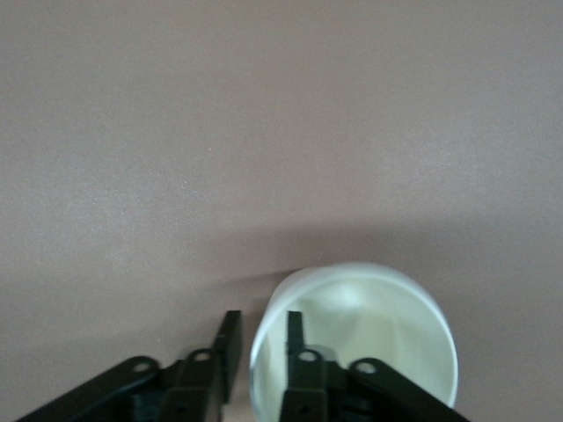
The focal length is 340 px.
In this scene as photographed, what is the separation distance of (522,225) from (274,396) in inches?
7.31

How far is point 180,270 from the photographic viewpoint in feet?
0.643

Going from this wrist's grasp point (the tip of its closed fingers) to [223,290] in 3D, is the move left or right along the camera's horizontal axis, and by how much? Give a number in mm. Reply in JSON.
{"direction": "left", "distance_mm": 25}

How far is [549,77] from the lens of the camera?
22.2 centimetres

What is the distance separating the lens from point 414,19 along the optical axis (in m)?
0.214

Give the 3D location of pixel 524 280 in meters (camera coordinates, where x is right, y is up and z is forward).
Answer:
(0.154, -0.042, 0.216)

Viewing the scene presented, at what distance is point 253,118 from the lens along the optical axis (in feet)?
0.665

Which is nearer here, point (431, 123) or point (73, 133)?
point (73, 133)

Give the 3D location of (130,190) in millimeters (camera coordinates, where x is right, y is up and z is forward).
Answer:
(-88, 14, 195)

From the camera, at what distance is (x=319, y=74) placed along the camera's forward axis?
20.7 centimetres

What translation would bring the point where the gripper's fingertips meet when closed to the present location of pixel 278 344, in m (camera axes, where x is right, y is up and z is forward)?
(0.007, -0.002, 0.004)

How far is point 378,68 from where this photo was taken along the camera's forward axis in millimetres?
211

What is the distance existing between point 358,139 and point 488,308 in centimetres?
13.4

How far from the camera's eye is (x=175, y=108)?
0.651 feet

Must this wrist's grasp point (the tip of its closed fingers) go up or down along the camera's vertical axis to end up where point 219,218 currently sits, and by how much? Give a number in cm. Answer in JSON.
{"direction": "up", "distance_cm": 6.0}

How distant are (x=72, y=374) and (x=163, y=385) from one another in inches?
4.56

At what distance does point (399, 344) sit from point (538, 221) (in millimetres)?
131

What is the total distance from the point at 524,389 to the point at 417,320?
123mm

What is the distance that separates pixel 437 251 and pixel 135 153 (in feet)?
0.625

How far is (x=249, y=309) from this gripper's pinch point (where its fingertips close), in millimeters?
37

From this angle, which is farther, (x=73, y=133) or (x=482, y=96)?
(x=482, y=96)

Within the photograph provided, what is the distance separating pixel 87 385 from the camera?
0.102m

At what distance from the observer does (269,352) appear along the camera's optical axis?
160mm

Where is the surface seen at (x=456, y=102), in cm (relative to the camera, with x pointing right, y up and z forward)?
(11.0, 7.2, 21.5)
